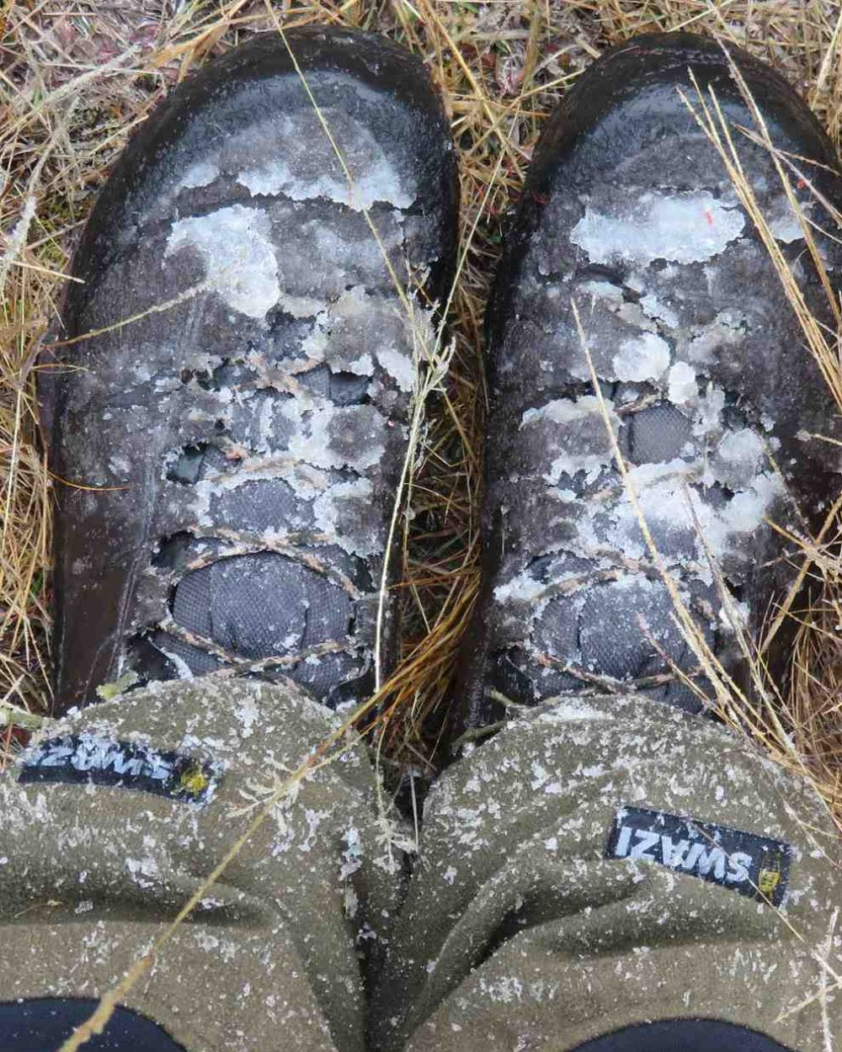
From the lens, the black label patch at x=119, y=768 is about 0.473 meters away.
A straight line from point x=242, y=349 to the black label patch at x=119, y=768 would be 0.160 meters long.
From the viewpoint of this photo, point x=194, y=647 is 0.540 meters away.
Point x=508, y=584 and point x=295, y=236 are 0.133 meters apart.
